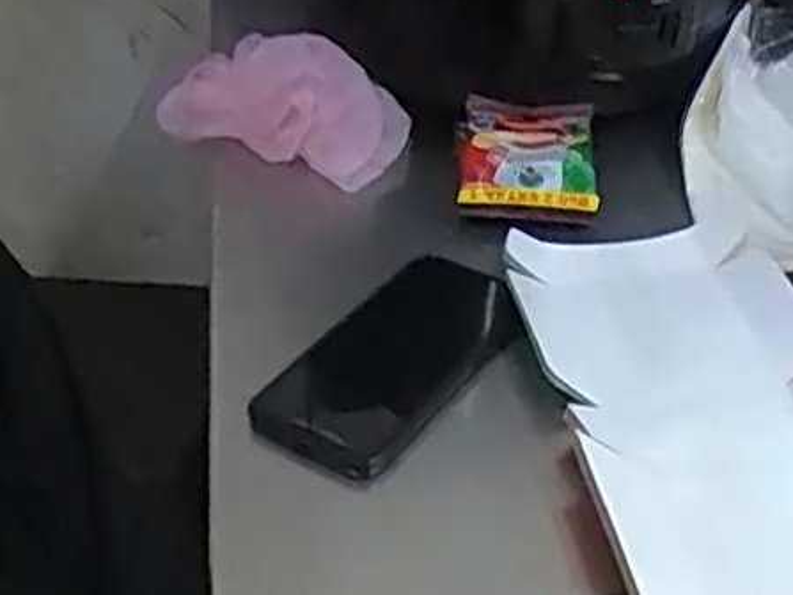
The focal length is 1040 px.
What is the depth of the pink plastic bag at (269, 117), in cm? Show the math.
Edge pixels: (186, 73), (406, 143)
Physical size parallel to the image plane ≈ 16.5 cm
Size in pixels = √((406 − 186)² + (143 − 73)²) = 231 px
Distance = focal length × physical size ÷ size in pixels = 1040 × 16.5 ÷ 231 = 74.3 cm
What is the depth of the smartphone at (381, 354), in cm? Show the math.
Edge pixels: (293, 453), (496, 277)
Physical size parallel to the image plane ≈ 15.0 cm
Size in pixels = √((496 − 293)² + (453 − 277)²) = 269 px
Distance = focal length × physical size ÷ size in pixels = 1040 × 15.0 ÷ 269 = 58.0 cm
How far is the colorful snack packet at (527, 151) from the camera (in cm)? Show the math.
Edge pixels: (456, 157), (593, 157)
Physical size parallel to the image plane ≈ 9.4 cm
Size in pixels = 593 − 456 = 137 px
Distance = focal length × physical size ÷ size in pixels = 1040 × 9.4 ÷ 137 = 71.4 cm
